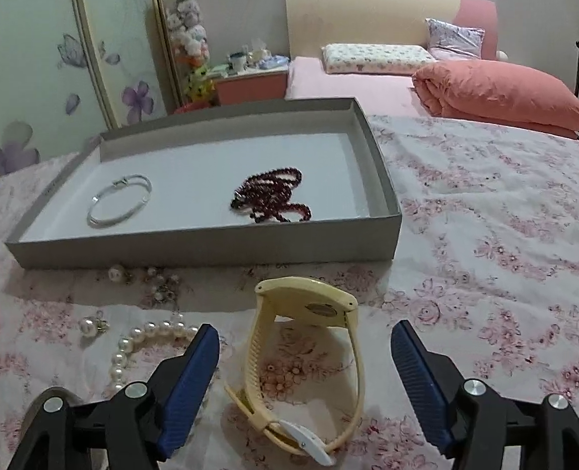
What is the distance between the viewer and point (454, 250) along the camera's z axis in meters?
0.180

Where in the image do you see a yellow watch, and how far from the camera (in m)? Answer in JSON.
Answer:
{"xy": [307, 296], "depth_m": 0.129}

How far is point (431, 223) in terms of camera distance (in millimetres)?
200

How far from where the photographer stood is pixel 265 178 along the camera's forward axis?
0.253 m

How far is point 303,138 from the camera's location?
308 mm

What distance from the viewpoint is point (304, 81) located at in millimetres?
1435

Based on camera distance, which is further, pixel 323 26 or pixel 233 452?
pixel 323 26

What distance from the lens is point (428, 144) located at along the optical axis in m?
0.287

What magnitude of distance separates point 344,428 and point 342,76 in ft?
5.350

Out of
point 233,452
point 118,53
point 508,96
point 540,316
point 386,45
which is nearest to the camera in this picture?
point 233,452

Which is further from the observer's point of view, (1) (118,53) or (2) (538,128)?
(1) (118,53)

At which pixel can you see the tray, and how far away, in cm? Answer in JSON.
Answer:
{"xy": [206, 253], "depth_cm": 18.0}

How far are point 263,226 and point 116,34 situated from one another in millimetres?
1807

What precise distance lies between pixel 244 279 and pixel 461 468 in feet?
0.501

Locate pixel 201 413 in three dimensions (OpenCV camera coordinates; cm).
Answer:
(-4.2, 8.3, 12.4)

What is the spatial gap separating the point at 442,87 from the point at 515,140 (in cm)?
80.8

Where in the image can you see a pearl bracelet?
[146, 336]

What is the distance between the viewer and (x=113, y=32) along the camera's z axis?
1.202 metres

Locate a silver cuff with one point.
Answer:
(30, 413)

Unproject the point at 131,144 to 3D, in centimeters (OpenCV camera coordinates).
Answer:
(-19.6, -11.2, 33.5)

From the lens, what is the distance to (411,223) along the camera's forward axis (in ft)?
0.662
